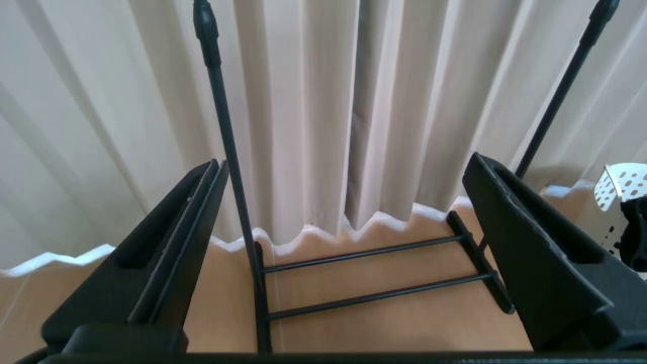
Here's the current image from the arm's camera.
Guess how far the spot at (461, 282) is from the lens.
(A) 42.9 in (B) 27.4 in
(A) 42.9 in
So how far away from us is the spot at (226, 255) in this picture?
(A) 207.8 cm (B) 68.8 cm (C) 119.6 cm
(C) 119.6 cm
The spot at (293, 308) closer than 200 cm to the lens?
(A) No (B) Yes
(B) Yes
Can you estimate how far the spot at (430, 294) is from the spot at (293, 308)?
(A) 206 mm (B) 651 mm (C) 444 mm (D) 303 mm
(C) 444 mm
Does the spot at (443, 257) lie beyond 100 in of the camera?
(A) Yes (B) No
(B) No
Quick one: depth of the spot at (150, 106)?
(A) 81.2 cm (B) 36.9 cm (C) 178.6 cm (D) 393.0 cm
(A) 81.2 cm
